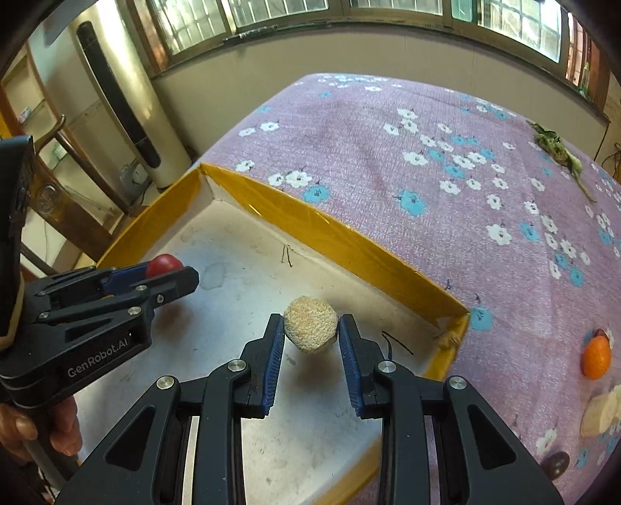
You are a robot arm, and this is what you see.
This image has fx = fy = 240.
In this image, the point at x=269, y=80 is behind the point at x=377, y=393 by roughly 36.4 inches.
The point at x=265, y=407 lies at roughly 2.5 inches from the camera.
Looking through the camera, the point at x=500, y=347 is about 4.4 inches away.
